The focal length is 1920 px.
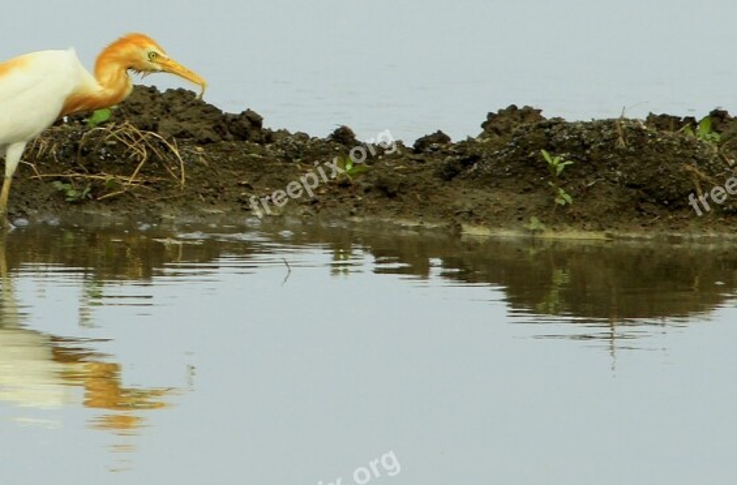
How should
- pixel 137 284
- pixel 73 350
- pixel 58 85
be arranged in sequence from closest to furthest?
pixel 73 350
pixel 137 284
pixel 58 85

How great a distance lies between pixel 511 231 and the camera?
15.1 meters

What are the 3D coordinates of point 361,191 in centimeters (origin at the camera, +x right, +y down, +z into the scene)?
(-5, -43, 1588)

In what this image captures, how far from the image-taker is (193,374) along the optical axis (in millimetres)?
9990

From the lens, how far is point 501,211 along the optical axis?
1529 cm

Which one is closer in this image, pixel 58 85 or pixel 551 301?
pixel 551 301

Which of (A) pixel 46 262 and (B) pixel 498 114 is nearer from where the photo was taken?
(A) pixel 46 262

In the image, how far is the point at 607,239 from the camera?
49.2 feet

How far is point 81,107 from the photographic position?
15814 millimetres

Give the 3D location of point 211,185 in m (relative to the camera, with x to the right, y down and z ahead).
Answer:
(-1.31, -0.47, 16.03)

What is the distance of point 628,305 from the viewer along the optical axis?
1226cm

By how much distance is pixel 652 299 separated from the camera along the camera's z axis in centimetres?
1253

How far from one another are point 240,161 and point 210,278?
11.8 feet

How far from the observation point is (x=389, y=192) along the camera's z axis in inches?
619

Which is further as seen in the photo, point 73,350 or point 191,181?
point 191,181

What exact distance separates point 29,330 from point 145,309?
3.06 ft

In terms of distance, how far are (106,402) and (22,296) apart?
3.05 metres

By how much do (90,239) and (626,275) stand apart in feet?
13.7

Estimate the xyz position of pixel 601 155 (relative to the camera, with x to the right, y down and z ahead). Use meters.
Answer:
(1.89, -0.70, 15.54)

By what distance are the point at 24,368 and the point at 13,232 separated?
204 inches

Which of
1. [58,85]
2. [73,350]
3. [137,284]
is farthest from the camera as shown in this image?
[58,85]

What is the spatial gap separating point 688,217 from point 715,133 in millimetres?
1892

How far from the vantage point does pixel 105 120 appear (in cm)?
1641
